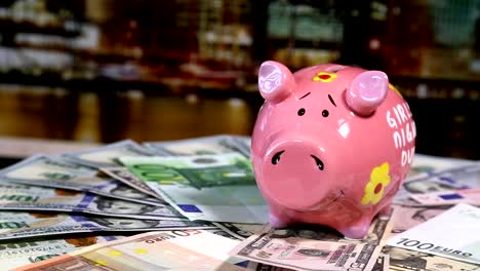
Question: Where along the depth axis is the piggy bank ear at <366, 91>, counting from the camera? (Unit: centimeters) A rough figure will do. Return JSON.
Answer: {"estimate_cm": 54}

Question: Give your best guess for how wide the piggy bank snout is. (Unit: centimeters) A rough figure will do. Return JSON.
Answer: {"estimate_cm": 4}

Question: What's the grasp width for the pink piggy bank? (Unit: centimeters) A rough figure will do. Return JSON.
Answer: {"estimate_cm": 9}

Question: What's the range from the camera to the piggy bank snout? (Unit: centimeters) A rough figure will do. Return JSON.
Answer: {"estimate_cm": 53}

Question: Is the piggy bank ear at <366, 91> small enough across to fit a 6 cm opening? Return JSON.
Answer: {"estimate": true}

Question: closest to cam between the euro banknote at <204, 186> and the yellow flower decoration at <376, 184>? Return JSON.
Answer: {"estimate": "yellow flower decoration"}

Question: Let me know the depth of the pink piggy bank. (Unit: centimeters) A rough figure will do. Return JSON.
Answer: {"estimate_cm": 54}

